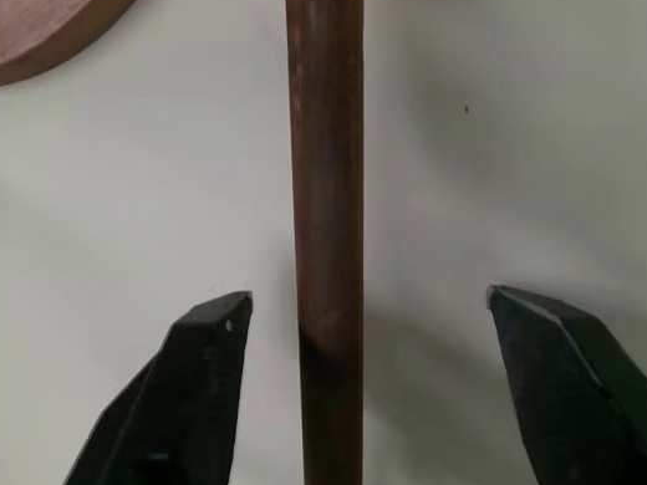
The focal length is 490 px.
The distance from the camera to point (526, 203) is 4.4 inches.
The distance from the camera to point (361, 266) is 3.5 inches.
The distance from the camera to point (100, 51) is 5.2 inches.
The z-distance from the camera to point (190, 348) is 2.9 inches.
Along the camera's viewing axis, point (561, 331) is 2.9 inches out.
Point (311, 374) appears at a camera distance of 3.5 inches.
